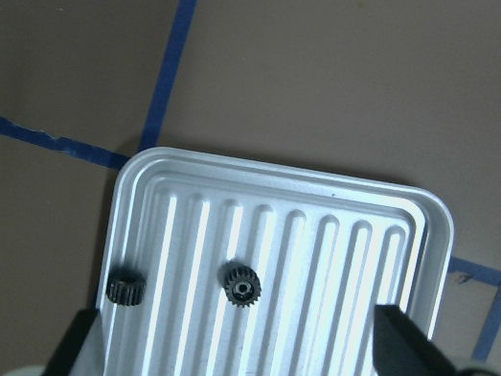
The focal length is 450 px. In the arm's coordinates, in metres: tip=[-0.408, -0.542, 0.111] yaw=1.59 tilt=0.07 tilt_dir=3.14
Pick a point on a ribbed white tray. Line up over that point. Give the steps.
Ribbed white tray: pixel (344, 244)
Where the gripper would land: (222, 244)
Gap right in the image ≈ 0.074 m
Gap up in the image ≈ -0.001 m
Image right, in the arm's axes = (cos(yaw), sin(yaw)) = (cos(1.59), sin(1.59)) = (-0.019, 1.000)
Image up, in the arm's axes = (-sin(yaw), cos(yaw)) = (-1.000, -0.019)
Move = gap right * image right + gap up * image up = 0.074 * (-0.019, 1.000) + (-0.001) * (-1.000, -0.019) = (0.000, 0.074) m
Target = tip + move = (-0.408, -0.542) + (0.000, 0.074) = (-0.408, -0.468) m
Length of the move = sqrt(0.000^2 + 0.074^2) = 0.074 m
Lined up to begin with (within 0.02 m)? 0.074 >= 0.02, so no
